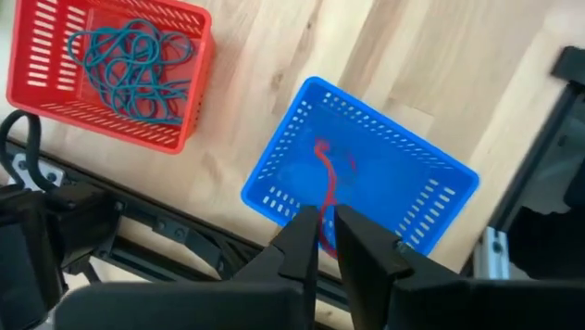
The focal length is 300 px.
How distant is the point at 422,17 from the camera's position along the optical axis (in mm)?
263

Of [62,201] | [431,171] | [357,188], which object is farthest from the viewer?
[357,188]

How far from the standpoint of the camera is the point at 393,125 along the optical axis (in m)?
0.22

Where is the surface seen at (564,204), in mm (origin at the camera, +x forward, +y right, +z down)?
(275, 254, 37)

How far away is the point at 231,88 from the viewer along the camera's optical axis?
0.922 feet

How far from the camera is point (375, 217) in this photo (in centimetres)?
29.3

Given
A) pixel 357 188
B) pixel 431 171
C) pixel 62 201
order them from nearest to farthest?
pixel 62 201 < pixel 431 171 < pixel 357 188

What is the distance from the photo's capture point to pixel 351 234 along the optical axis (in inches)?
3.14

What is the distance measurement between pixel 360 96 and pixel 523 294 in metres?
0.26

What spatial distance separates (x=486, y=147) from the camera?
27.7 cm

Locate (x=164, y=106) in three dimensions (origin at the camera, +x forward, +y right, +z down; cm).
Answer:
(28.4, -12.1, -5.6)

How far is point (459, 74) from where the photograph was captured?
0.882 feet

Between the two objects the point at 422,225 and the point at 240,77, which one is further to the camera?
the point at 240,77

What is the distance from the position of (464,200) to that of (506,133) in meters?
0.10

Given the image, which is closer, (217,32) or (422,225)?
(422,225)

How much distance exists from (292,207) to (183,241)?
0.352 feet

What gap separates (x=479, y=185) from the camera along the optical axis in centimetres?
28.2

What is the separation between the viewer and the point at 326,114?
0.28m

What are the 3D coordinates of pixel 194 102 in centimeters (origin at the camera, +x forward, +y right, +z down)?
(25.0, -8.1, -5.2)

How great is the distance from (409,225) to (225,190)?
6.96 inches

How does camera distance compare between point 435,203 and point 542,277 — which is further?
point 542,277

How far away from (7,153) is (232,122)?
22.1 cm

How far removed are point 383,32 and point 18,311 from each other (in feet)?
1.07
